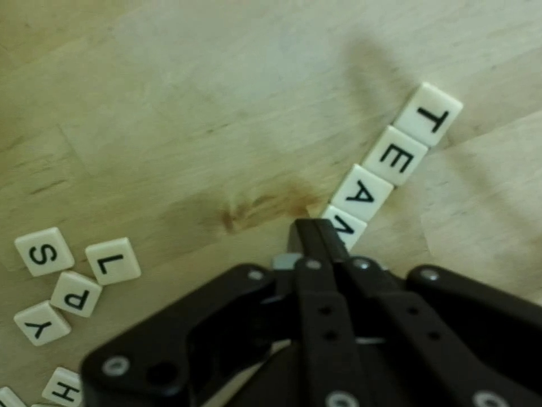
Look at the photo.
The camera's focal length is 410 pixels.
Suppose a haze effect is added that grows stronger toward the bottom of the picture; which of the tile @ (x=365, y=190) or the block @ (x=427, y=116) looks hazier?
the tile
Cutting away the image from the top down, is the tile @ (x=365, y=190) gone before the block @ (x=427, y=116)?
no
